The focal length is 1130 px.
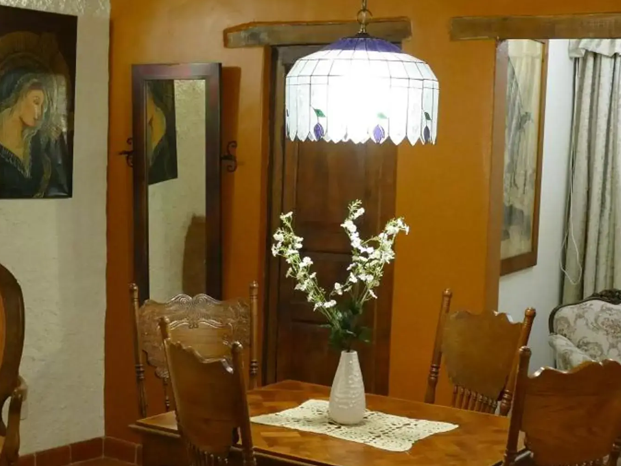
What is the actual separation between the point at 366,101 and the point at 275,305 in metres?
2.22

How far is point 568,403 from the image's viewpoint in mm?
2792

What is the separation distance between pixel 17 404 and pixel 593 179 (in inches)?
135

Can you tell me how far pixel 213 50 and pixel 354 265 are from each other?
79.9 inches

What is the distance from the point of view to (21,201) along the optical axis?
16.3ft

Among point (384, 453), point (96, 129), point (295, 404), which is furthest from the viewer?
point (96, 129)

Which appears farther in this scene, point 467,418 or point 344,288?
point 344,288

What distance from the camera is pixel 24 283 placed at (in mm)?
5037

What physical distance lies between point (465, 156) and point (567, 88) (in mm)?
1949

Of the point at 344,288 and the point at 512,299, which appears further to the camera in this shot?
the point at 512,299

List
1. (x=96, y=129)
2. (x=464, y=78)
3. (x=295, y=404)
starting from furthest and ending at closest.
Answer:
(x=96, y=129) → (x=464, y=78) → (x=295, y=404)

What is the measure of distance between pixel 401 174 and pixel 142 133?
4.22ft

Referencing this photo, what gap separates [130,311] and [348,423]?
7.36ft

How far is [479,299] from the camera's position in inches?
175

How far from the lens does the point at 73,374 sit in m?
5.29

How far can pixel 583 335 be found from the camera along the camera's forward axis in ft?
18.6

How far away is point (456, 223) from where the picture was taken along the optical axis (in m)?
4.50

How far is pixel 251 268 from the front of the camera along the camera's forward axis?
4.99 m

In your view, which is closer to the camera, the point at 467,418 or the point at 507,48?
the point at 467,418

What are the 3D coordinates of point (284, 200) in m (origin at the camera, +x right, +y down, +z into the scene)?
(-0.12, -0.14, 4.97)

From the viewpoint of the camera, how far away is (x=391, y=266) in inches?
184

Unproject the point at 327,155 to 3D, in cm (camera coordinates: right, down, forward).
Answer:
(7, -33, 482)

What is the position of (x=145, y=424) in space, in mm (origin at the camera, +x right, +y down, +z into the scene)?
(-479, 558, 3263)
